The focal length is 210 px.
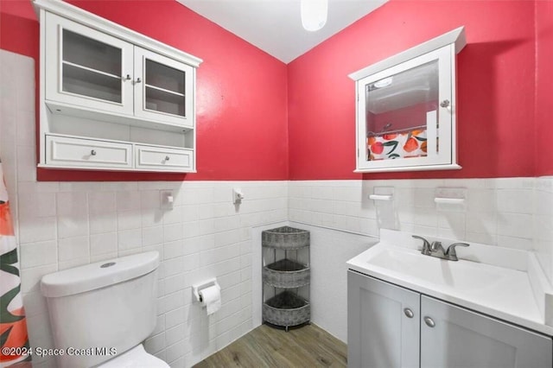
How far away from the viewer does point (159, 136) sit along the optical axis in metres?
1.36

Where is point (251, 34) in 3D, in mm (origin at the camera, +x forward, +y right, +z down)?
(1791, -218, -1272)

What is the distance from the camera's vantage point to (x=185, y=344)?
145cm

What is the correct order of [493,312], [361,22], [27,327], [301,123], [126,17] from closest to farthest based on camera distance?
1. [493,312]
2. [27,327]
3. [126,17]
4. [361,22]
5. [301,123]

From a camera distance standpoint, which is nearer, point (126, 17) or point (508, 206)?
point (508, 206)

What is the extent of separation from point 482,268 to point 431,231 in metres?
0.27

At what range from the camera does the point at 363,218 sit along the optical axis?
159 cm

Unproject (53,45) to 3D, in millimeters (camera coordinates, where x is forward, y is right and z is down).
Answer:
(916, -975, -606)

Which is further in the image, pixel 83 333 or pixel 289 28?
pixel 289 28

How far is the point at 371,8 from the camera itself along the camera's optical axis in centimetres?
151

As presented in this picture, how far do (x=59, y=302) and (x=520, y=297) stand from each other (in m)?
1.95

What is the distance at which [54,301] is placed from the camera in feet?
3.03

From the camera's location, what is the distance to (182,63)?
1296 millimetres

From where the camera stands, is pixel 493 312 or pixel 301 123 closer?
pixel 493 312

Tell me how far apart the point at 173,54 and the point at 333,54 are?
127 cm

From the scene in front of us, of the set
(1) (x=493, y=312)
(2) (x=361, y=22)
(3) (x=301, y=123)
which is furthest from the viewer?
(3) (x=301, y=123)

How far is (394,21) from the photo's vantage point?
1436 mm

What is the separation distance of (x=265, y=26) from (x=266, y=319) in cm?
249

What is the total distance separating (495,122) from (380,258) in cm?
96

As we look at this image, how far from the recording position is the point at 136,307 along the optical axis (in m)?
1.11

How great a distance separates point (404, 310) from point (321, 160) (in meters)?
1.22

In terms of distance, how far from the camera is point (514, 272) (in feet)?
3.34

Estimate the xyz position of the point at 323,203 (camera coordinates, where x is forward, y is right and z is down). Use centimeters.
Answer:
(185, 42, 17)
